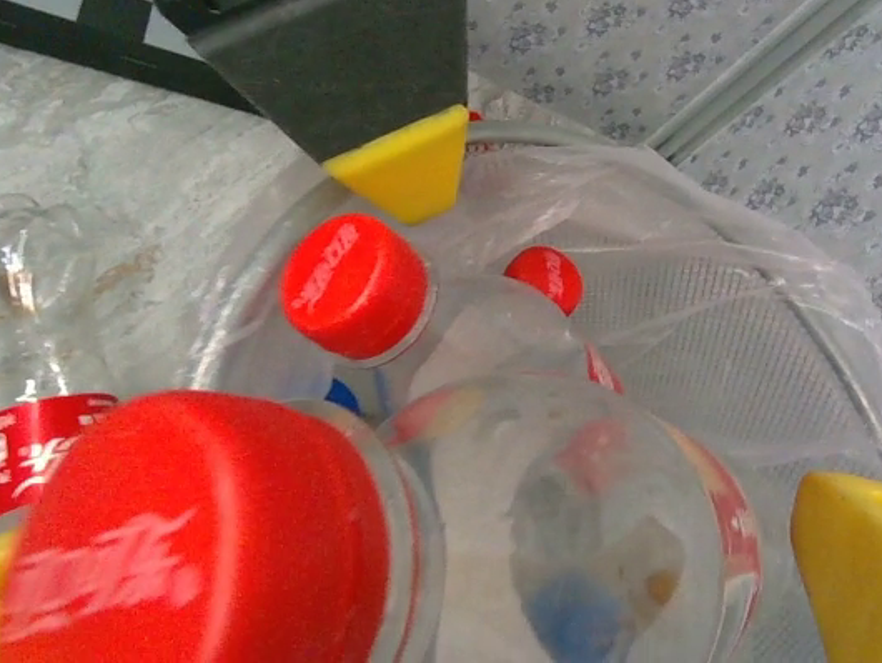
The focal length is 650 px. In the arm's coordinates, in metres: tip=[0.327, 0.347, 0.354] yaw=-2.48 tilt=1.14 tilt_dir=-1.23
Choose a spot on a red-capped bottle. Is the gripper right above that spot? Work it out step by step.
Red-capped bottle: at (222, 547)
Going straight down, the gripper lands at: (139, 651)
Error right in the picture ~ -0.045 m, after correcting for the viewing angle (in raw pixels, the point is right of the landing spot)
Error up in the picture ~ -0.013 m, after correcting for the viewing angle (in raw pixels, the point is above the landing spot)
Picture right, in the arm's axes = (cos(yaw), sin(yaw)) = (cos(-2.48), sin(-2.48)) = (-0.789, -0.614)
Picture up, in the arm's axes = (-sin(yaw), cos(yaw)) = (0.614, -0.789)
Move = error right * picture right + error up * picture up = -0.045 * (-0.789, -0.614) + (-0.013) * (0.614, -0.789) = (0.028, 0.038) m
New position = tip + move = (0.327, 0.347) + (0.028, 0.038) = (0.355, 0.385) m
Distance to move = sqrt(0.028**2 + 0.038**2) = 0.047 m
Lined up (within 0.02 m)? 0.047 >= 0.02, so no
